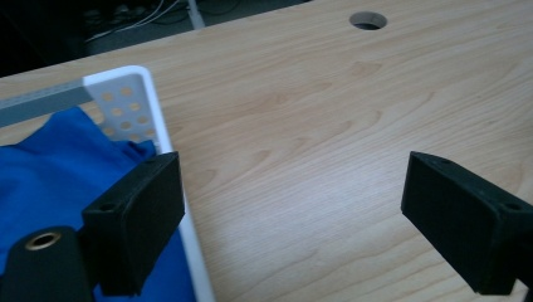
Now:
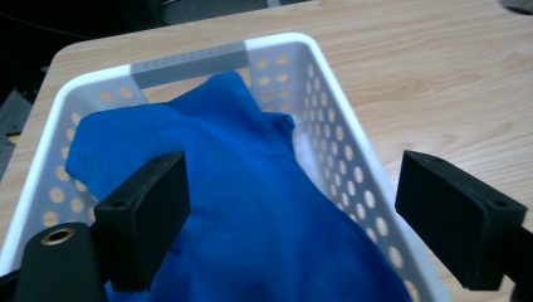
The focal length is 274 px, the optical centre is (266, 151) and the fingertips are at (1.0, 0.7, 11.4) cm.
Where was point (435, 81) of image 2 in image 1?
[293, 92]
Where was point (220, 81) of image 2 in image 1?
[63, 117]
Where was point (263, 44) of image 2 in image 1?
[101, 79]
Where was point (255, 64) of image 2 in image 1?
[100, 98]
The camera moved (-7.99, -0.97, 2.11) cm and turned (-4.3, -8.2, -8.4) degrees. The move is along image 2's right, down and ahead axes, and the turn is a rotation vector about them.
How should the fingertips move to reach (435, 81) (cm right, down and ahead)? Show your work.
Same point in image 1: (293, 92)
Lens distortion: small
With the camera's turn undone = (293, 92) rotated by (4.3, 8.2, 8.4) degrees = (345, 76)
Shift in x = 345 - 435 = -90 px
Pixels from centre = 345 - 266 = 79 px
Depth = (focal length * move right - pixels from centre * move ahead) / shift = (274 * (-7.99) - 79 * 2.11) / (-90) = (-2189.26 - 166.69) / (-90) = -2355.95 / (-90) = 26.2 cm
Right of the camera ~ 16.3 cm
Down from the camera ~ -6.8 cm
Offset = (right, down, depth) - fingertips = (16.3, -6.8, 26.2) - (1.0, 0.7, 11.4) = (15.3, -7.5, 14.8) cm
Between the fingers? no
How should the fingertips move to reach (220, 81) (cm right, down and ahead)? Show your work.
Same point in image 1: (63, 117)
Lens distortion: small
With the camera's turn undone = (63, 117) rotated by (4.3, 8.2, 8.4) degrees = (123, 75)
Shift in x = 123 - 220 = -97 px
Pixels from centre = 123 - 266 = -143 px
Depth = (focal length * move right - pixels from centre * move ahead) / shift = (274 * (-7.99) - (-143) * 2.11) / (-97) = (-2189.26 - (-301.73)) / (-97) = -1887.53 / (-97) = 19.5 cm
Right of the camera = (x - centre x) * depth / focal length = (220 - 266) * 19.5 / 274 = -3.3 cm
Down from the camera = (y - centre y) * depth / focal length = (81 - 151) * 19.5 / 274 = -5.0 cm
Offset = (right, down, depth) - fingertips = (-3.3, -5.0, 19.5) - (1.0, 0.7, 11.4) = (-4.3, -5.7, 8.1) cm
Between the fingers? no
